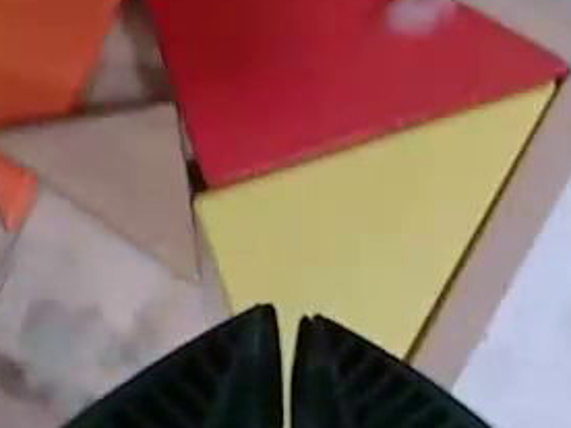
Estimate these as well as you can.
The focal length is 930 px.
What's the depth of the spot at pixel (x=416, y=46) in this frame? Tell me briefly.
Close to 159 millimeters.
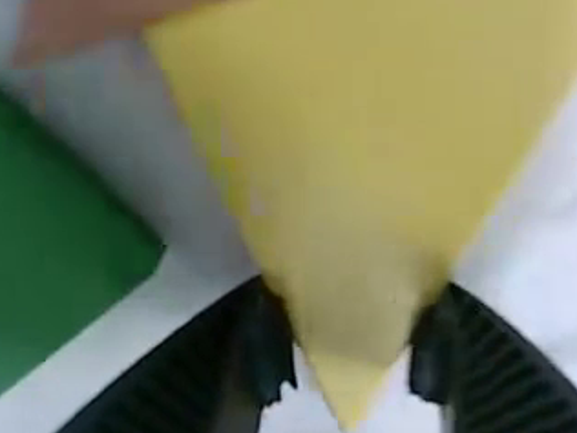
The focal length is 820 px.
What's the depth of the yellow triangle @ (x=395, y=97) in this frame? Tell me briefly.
Close to 105 millimeters.
